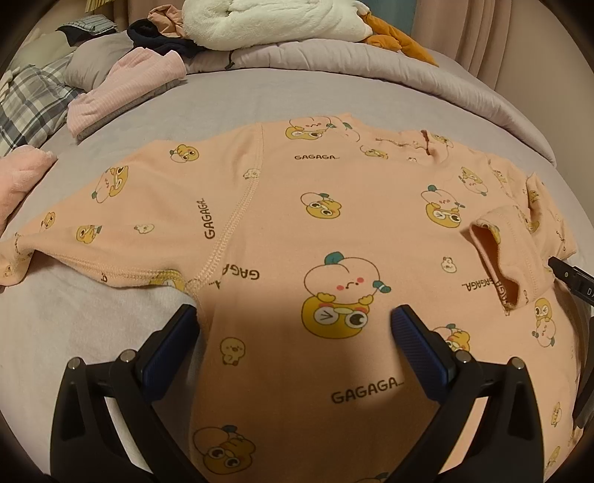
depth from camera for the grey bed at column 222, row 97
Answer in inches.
10.5 in
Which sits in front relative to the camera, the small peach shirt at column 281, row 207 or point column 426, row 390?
point column 426, row 390
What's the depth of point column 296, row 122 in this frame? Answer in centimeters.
20.2 cm
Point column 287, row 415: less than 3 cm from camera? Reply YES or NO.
NO
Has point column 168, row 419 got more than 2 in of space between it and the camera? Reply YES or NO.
YES
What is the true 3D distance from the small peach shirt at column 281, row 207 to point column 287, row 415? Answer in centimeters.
11.1 cm
